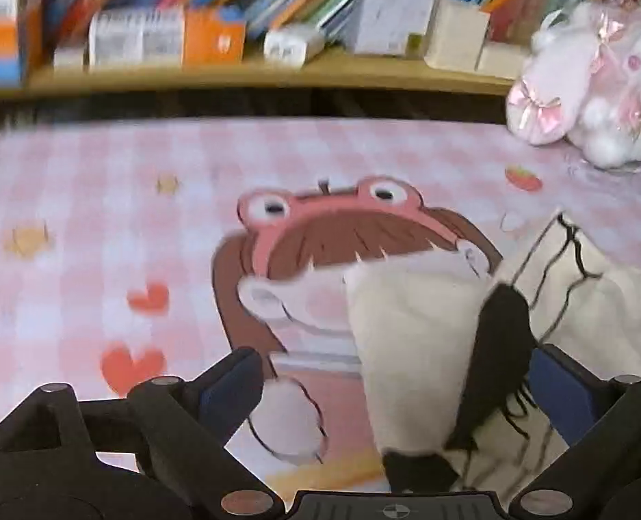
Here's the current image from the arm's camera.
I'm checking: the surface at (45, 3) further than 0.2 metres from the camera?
yes
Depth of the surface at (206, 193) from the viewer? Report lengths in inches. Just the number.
14.1
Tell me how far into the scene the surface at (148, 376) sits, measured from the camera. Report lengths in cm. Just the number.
23.8
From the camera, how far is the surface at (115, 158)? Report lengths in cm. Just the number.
37.5
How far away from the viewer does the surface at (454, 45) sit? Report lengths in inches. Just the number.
19.6
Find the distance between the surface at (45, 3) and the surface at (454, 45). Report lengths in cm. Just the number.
42.6
